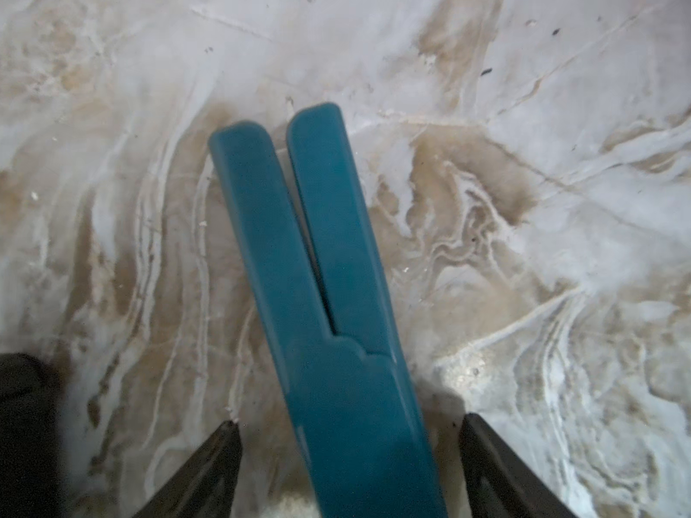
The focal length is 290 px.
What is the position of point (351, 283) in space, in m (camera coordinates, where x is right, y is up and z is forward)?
(0.002, -0.007, 0.079)

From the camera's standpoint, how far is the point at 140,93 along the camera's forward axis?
10.4 cm

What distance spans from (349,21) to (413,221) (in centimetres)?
7.0

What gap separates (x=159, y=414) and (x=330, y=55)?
12.9cm

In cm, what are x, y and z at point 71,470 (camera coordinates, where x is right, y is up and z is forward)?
(-9.3, -6.7, 9.5)

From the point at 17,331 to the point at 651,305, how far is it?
0.215 m

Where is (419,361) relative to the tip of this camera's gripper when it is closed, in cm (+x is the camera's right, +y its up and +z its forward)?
(2.5, 2.2, 0.2)

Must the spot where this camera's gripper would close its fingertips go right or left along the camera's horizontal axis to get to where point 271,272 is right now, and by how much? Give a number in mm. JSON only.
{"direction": "left", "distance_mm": 20}

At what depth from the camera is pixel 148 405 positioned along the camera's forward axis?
96 millimetres

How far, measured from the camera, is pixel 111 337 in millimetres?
98

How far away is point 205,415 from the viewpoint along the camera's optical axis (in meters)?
0.095

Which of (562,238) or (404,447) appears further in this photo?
(562,238)

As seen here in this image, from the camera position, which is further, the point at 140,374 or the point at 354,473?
the point at 140,374

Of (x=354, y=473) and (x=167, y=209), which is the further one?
(x=167, y=209)

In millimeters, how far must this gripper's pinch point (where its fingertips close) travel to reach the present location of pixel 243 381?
37

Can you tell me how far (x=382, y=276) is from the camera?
0.080 meters

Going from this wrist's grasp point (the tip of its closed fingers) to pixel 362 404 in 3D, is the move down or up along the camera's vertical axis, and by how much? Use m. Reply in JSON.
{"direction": "up", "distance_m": 0.018}

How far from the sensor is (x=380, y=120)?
0.102 metres

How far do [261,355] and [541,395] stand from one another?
0.094 meters

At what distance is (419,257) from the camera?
0.324 ft

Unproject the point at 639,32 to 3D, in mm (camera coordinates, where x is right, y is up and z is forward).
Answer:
(101, 73, 103)

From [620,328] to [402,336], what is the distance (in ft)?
0.237

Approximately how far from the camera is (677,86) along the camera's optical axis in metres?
0.101

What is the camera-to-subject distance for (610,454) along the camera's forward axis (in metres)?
0.093

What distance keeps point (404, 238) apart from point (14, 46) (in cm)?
15.2
